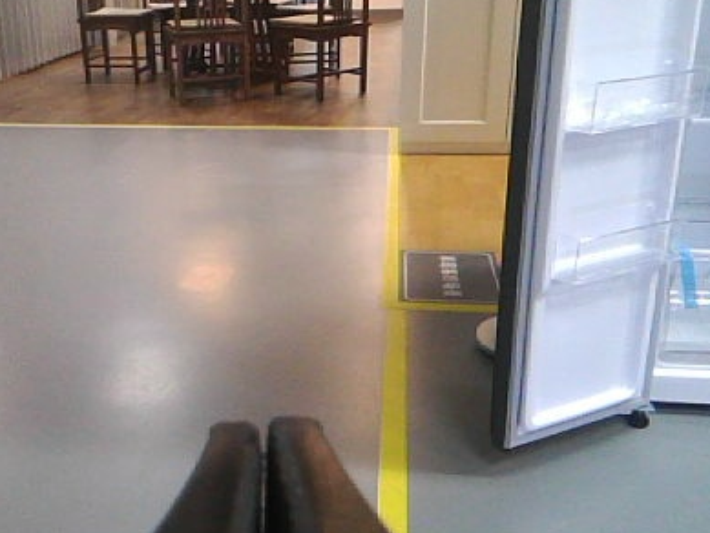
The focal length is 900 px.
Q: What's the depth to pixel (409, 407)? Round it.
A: 199 centimetres from the camera.
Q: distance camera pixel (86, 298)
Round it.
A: Maybe 255 centimetres.
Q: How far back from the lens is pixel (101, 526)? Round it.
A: It's roughly 157 centimetres from the lens.
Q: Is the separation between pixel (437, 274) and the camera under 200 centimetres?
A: No.
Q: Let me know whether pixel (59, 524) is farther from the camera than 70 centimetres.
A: Yes.
